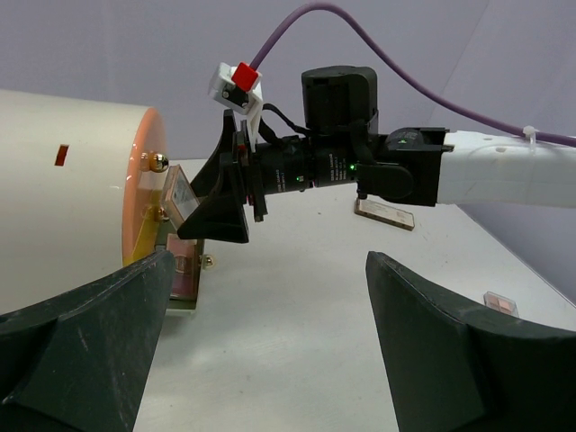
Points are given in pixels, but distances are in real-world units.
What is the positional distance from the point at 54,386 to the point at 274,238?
562mm

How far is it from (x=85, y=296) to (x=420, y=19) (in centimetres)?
89.2

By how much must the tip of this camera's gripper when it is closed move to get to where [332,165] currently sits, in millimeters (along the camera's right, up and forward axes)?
(57, 72, 210)

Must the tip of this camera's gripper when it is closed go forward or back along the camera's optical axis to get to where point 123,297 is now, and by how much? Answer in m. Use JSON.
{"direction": "back", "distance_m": 0.045}

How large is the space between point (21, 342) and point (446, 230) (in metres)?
0.821

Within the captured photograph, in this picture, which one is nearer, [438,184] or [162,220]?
[438,184]

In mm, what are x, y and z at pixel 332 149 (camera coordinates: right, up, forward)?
(52, 70, 356)

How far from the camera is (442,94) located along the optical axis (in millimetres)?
949

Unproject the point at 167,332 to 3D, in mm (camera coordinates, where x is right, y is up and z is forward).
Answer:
(-147, -146, 456)

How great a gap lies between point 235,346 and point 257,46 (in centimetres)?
53.8

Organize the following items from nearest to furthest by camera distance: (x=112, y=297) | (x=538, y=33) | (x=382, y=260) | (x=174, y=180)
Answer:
(x=112, y=297)
(x=382, y=260)
(x=174, y=180)
(x=538, y=33)

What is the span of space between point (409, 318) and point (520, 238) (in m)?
0.870

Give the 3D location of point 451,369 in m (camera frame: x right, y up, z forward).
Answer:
(0.036, -0.032, 0.075)

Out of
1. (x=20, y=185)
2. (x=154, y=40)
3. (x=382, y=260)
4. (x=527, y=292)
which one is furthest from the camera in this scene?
(x=527, y=292)

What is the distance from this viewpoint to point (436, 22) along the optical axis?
2.589ft

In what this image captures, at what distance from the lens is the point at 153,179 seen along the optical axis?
38.7cm

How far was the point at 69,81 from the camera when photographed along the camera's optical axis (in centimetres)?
58.4

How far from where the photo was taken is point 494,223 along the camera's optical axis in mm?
853

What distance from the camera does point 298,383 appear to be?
1.445 ft

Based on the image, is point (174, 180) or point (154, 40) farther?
point (154, 40)

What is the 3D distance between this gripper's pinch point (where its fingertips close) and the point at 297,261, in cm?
45.9

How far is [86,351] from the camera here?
86 millimetres

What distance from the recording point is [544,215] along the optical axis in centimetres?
75.6

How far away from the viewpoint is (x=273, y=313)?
51.3 cm

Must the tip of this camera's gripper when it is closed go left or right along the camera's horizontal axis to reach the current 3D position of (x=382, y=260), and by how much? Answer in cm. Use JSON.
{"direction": "right", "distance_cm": 4.2}

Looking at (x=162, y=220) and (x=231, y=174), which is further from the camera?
(x=162, y=220)

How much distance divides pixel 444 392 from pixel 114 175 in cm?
29.8
